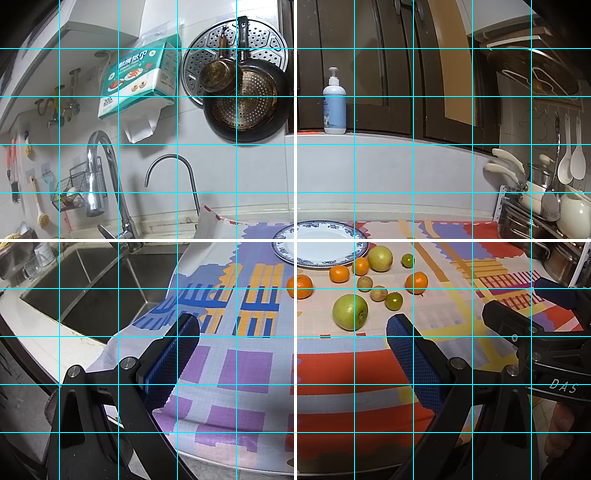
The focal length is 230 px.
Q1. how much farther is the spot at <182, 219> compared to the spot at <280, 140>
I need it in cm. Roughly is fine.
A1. approx. 11 cm

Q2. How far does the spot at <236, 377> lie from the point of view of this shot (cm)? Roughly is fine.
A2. approx. 24 cm

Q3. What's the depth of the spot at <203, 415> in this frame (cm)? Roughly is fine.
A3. approx. 19 cm

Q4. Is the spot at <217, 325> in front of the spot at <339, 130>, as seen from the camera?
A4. yep

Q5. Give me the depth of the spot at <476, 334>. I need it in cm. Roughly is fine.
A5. approx. 25 cm

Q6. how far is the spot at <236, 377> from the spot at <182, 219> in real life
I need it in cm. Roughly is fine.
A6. approx. 55 cm

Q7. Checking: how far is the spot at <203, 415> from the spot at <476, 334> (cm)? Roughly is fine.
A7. approx. 39 cm

